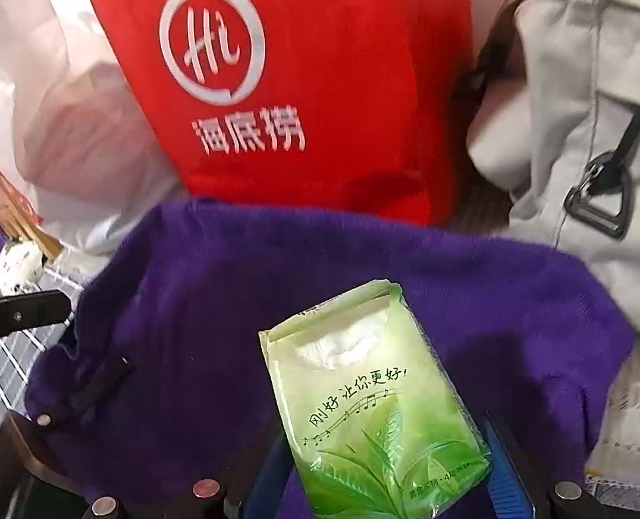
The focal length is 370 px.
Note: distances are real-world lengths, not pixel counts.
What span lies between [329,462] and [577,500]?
2.49 inches

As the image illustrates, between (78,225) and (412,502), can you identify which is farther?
(78,225)

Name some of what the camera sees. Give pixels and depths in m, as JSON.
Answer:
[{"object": "green tissue pack", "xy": [375, 413], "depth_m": 0.090}, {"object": "purple towel", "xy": [321, 288], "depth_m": 0.225}]

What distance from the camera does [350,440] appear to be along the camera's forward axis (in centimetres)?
8.7

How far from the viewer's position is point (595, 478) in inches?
4.18

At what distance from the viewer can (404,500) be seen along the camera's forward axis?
77 mm

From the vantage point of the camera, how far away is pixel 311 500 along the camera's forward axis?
8.2cm

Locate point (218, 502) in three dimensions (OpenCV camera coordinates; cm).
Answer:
(-2.5, 5.2, 6.6)

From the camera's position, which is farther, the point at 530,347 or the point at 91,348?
the point at 91,348

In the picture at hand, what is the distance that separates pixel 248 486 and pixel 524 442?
110 mm

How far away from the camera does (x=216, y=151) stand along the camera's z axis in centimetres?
25.1

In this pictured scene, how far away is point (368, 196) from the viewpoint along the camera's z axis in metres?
0.213

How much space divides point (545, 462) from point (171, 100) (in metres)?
0.300

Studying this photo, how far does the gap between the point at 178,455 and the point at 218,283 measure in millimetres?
123

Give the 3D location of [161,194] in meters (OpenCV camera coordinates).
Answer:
(-0.154, -0.067, 0.329)

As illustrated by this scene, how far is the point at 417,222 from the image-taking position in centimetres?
21.2

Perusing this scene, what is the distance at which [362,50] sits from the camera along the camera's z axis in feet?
0.495

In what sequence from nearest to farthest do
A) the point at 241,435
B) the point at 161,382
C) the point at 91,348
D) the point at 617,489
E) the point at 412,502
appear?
1. the point at 412,502
2. the point at 617,489
3. the point at 241,435
4. the point at 161,382
5. the point at 91,348
